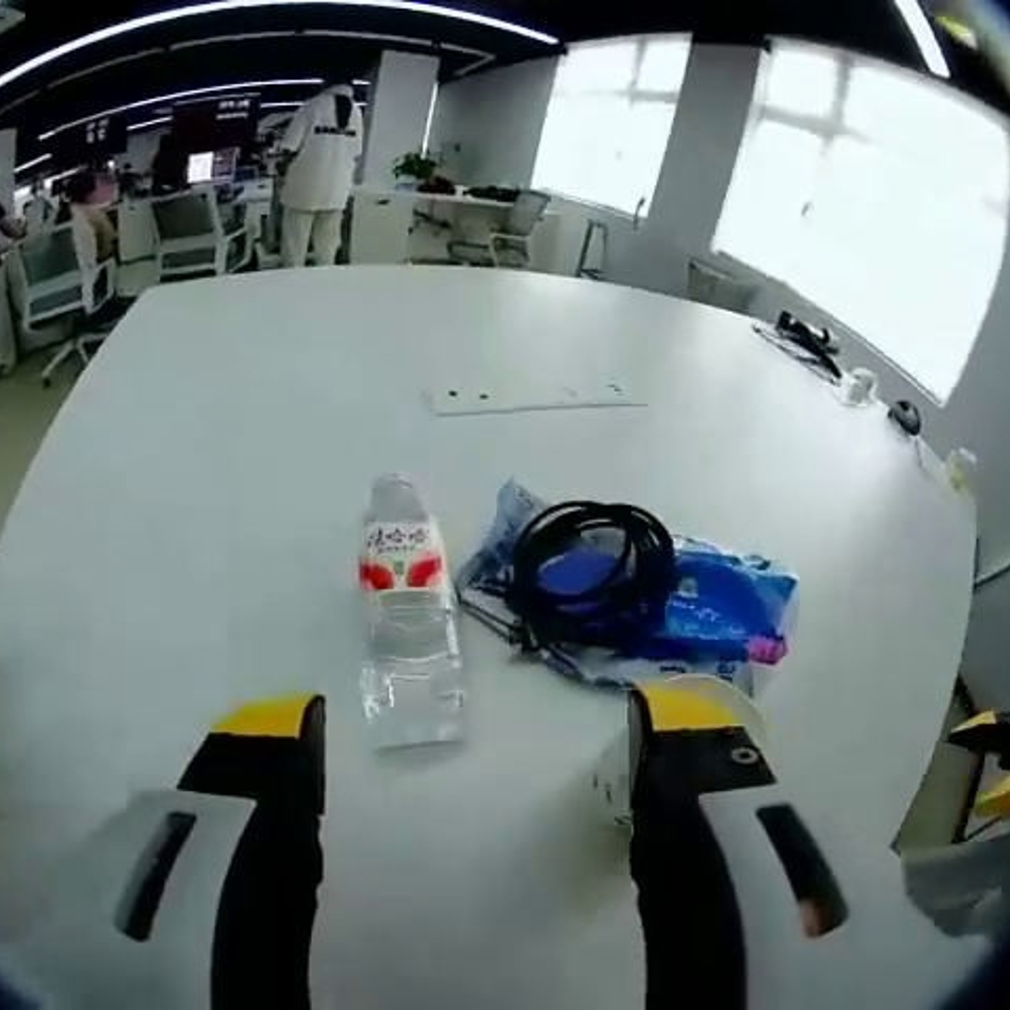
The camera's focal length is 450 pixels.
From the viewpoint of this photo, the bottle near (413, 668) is 19.3 centimeters away.
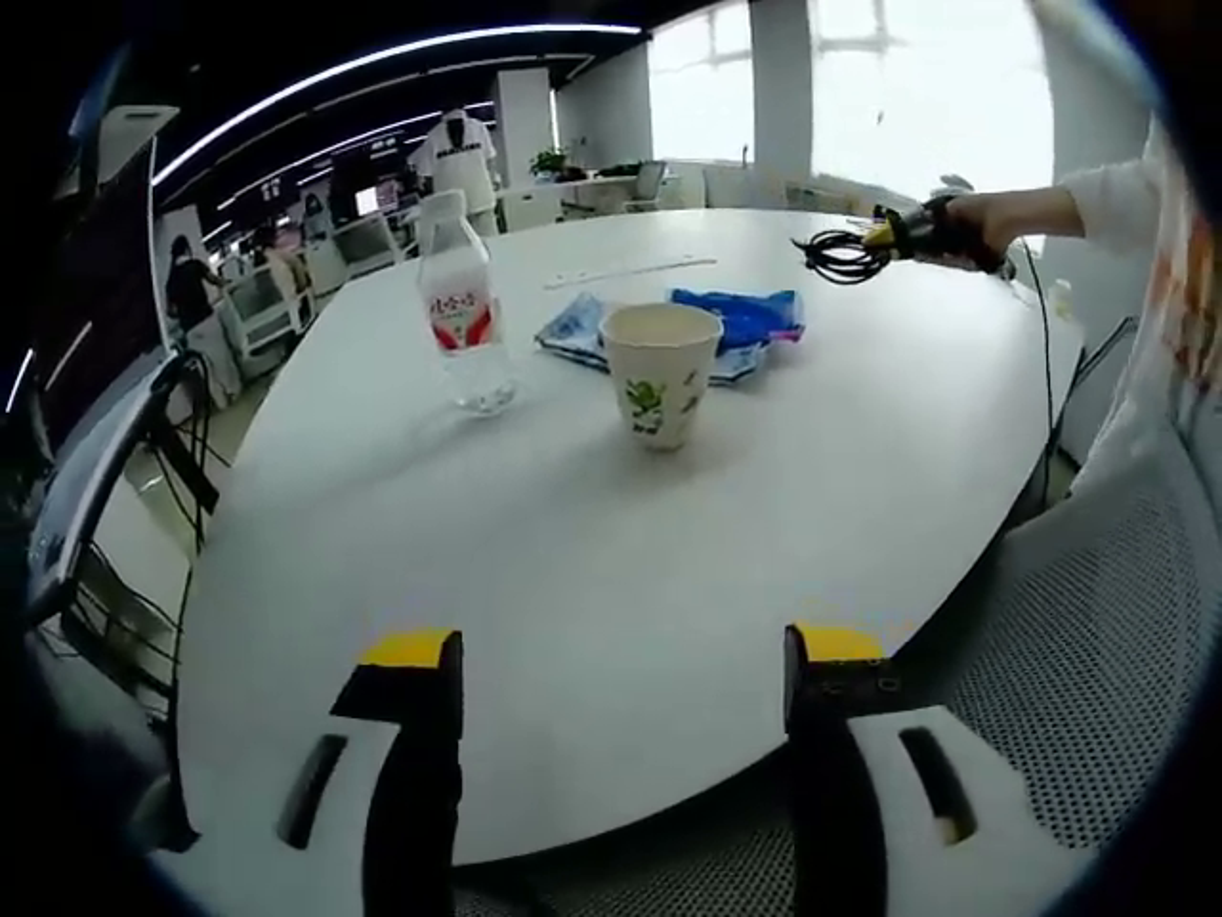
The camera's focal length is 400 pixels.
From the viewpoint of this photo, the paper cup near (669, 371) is 22.3 centimeters away.
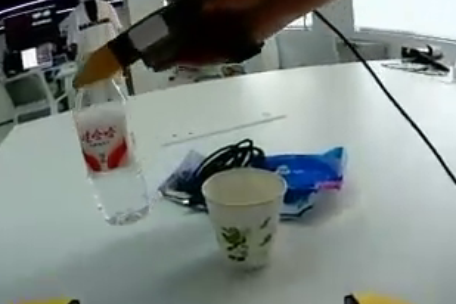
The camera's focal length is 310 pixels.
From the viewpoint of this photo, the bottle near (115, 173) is 29.8 centimeters away.
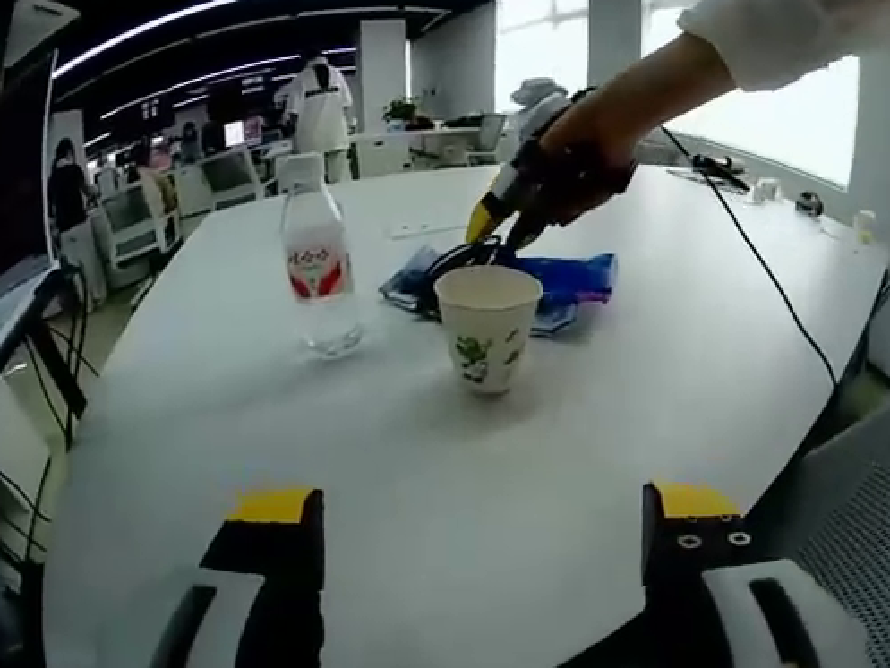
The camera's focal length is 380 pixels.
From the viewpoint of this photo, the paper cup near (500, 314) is 24.0 centimeters away.
